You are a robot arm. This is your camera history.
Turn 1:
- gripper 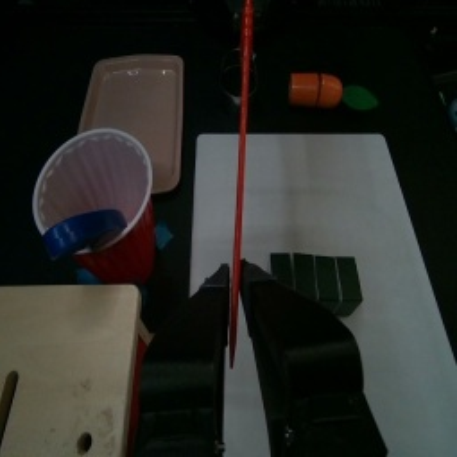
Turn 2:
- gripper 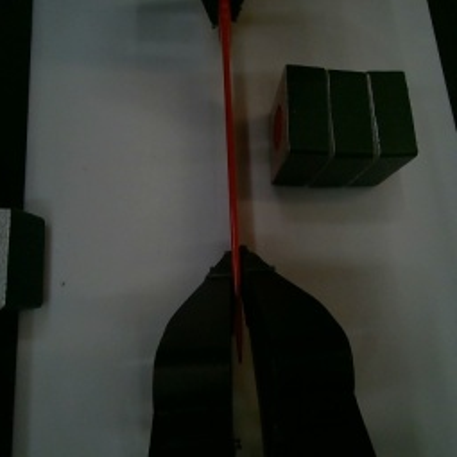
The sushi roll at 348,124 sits 12.4 centimetres from the camera.
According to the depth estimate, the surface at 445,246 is 15.0 centimetres from the camera.
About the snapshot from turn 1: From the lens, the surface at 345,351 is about 7.2 centimetres away.
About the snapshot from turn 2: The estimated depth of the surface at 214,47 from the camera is 16.2 centimetres.
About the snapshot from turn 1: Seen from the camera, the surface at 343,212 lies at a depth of 32.8 centimetres.
